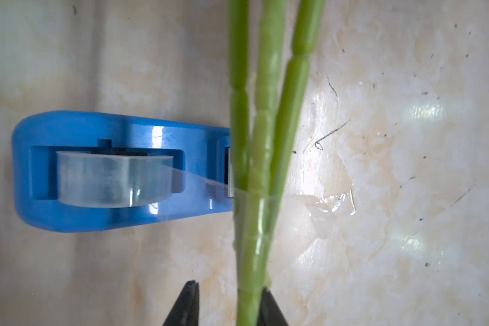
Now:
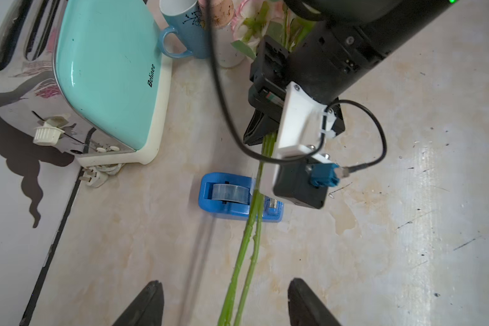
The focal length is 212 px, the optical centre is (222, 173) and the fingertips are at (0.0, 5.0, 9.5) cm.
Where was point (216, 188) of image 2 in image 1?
[69, 168]
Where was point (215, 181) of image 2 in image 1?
[66, 143]
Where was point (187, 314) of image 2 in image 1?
out of view
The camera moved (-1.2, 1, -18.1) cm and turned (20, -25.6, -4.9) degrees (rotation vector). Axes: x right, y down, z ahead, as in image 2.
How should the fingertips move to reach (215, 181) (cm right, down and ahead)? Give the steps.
Same point in image 1: (66, 143)
Lens distortion: small
Without the rotation = (66, 143) rotated by (-20, 25.6, 4.9) degrees = (181, 210)
Parallax in x = 181 - 215 = -34 px
Pixels from centre = 181 - 222 = -41 px
Depth = (focal length · move right - pixels from centre · move ahead) / parallax = (212 · (-1.2) - (-41) · (-18.1)) / (-34) = (-254.4 - 742.1) / (-34) = -996.5 / (-34) = 29.3 cm
Right of the camera = (x - centre x) · depth / focal length = (215 - 222) · 29.3 / 212 = -1.0 cm
Down from the camera = (y - centre y) · depth / focal length = (181 - 173) · 29.3 / 212 = 1.1 cm
From the fingertips = (right, down, depth) - fingertips = (-1.0, 1.1, 29.3) - (0.0, 5.0, 9.5) = (-1.0, -3.9, 19.8) cm
Between the fingers? no
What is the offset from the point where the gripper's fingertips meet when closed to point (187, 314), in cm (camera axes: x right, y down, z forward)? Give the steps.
Same point in image 1: out of view, so can't triangulate
Estimated depth ≈ 30.5 cm
Right of the camera ≈ -5.0 cm
Down from the camera ≈ 19.1 cm
From the fingertips = (right, down, depth) - fingertips = (-5.0, 19.1, 30.5) - (0.0, 5.0, 9.5) = (-5.0, 14.1, 21.0) cm
Between the fingers? no
